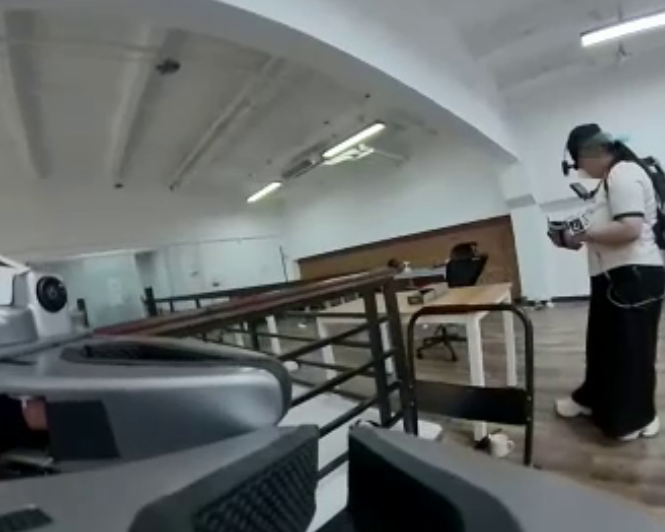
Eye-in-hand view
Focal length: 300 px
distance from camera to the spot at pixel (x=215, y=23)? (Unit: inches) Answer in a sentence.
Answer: The depth of the spot at pixel (x=215, y=23) is 41.3 in.
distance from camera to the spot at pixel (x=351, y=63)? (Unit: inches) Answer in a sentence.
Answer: The depth of the spot at pixel (x=351, y=63) is 60.0 in.
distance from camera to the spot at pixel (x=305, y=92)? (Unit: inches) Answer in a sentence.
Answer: The depth of the spot at pixel (x=305, y=92) is 147.2 in.
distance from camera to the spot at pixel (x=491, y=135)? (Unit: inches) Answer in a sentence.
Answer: The depth of the spot at pixel (x=491, y=135) is 118.8 in.
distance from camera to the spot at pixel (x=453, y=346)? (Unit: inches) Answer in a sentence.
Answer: The depth of the spot at pixel (x=453, y=346) is 123.5 in.
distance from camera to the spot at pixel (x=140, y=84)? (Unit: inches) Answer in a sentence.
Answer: The depth of the spot at pixel (x=140, y=84) is 113.1 in.
